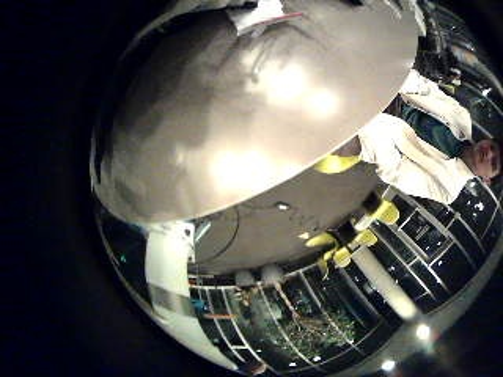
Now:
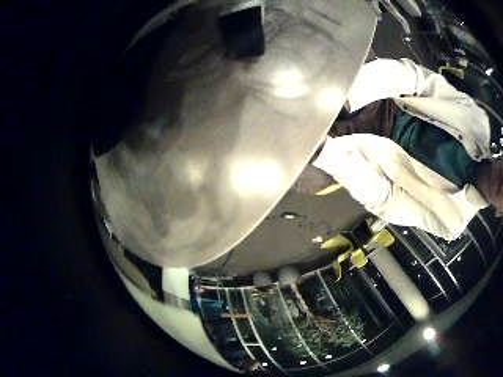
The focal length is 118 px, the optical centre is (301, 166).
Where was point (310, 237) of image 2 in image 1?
[298, 233]
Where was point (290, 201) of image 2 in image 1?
[284, 191]
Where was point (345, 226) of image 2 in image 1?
[330, 225]
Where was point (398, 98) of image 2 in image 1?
[404, 94]
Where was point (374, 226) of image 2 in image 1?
[358, 226]
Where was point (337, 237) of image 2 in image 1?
[322, 235]
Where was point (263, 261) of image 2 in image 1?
[246, 258]
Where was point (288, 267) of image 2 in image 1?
[272, 266]
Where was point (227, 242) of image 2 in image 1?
[358, 127]
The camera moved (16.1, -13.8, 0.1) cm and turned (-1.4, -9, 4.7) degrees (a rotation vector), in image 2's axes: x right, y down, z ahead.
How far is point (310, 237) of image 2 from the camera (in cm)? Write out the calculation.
Same point in image 1: (298, 233)
Lens distortion: too large to triangulate
Estimated depth: about 177.0 cm
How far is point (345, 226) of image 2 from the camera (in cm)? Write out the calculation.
Same point in image 1: (330, 225)
Lens distortion: too large to triangulate
Estimated depth: about 205.9 cm
